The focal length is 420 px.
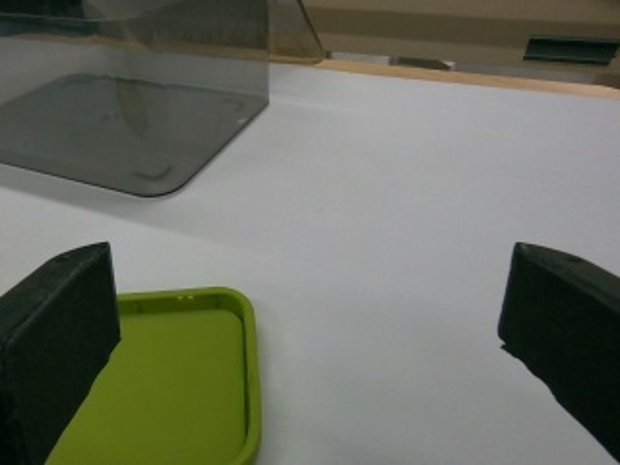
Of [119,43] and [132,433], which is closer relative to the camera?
[132,433]

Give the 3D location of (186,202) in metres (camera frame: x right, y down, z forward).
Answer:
(-0.071, -0.017, 0.238)

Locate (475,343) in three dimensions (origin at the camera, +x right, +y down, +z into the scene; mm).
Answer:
(64, 43, 170)

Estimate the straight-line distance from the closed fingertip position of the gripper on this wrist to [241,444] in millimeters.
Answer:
69

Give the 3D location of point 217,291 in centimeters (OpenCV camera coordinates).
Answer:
(-3.8, 2.4, 17.1)

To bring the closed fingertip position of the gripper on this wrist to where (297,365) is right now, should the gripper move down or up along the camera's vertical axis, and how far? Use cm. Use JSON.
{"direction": "down", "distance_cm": 4.4}

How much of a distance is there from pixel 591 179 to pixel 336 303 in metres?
0.185

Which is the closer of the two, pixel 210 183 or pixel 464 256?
pixel 464 256

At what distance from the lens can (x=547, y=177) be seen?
26.6 centimetres

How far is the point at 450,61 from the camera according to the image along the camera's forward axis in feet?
4.431

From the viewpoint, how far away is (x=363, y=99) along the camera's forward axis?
35.4cm

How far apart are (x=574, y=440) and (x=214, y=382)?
12.0cm

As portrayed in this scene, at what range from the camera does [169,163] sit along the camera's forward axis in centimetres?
23.2

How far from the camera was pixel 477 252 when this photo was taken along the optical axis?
8.31 inches

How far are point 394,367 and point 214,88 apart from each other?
0.623 ft

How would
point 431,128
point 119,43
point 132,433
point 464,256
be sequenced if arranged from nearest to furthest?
point 132,433, point 119,43, point 464,256, point 431,128

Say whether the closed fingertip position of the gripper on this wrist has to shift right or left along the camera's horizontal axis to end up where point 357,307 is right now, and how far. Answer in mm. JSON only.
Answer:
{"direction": "right", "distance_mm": 22}

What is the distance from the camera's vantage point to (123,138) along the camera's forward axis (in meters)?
0.214

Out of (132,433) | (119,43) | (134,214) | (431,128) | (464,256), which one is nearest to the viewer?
(132,433)

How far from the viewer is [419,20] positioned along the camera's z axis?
130.0cm

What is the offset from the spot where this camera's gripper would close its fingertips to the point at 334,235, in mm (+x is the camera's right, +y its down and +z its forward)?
(14, -5, 106)

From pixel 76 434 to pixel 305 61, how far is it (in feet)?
1.296

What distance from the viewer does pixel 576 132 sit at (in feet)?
1.019

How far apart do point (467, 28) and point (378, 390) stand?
1367 mm

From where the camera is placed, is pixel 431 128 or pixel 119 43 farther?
pixel 431 128

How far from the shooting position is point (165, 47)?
200mm

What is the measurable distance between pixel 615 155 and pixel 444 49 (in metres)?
1.188
